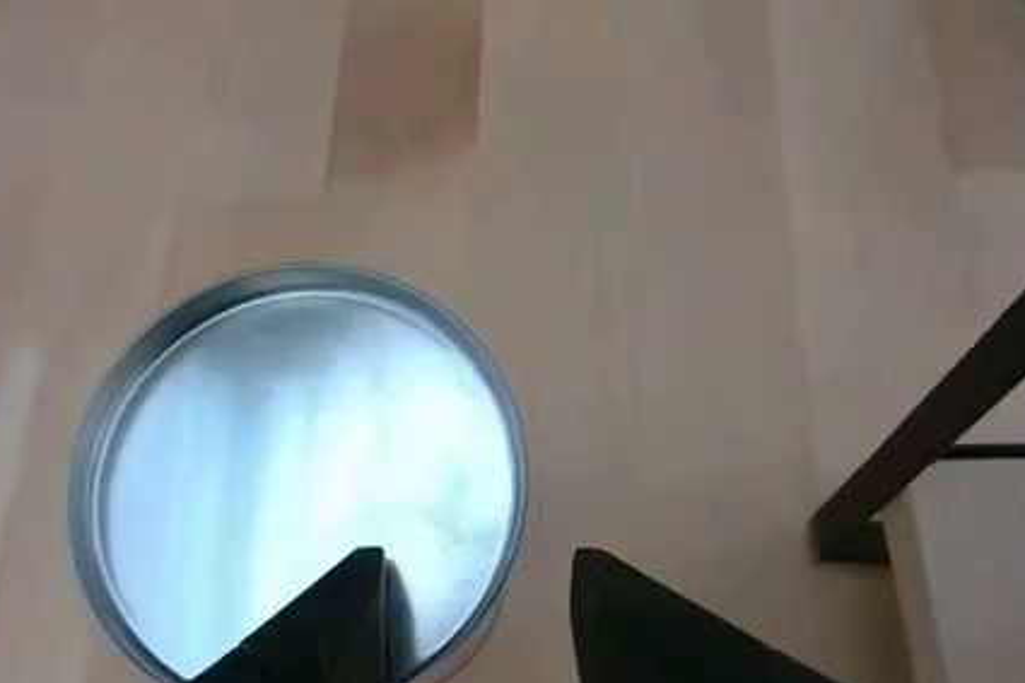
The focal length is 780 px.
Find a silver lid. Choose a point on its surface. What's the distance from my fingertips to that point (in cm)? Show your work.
Where the fingertips would meet: pixel (474, 578), depth ≈ 11.0 cm
Silver lid: pixel (302, 435), depth ≈ 11.9 cm
Ahead = object depth − fingertip depth = 11.9 − 11.0 = 0.9 cm
Right of the fingertips ≈ -2.5 cm
Down from the fingertips ≈ -2.0 cm
Distance = √(ahead² + right² + down²) = √(0.9² + (-2.5)² + (-2.0)²) = 3.3 cm
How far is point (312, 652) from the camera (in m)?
0.073
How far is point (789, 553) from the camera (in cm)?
19.5
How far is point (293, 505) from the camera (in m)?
0.116
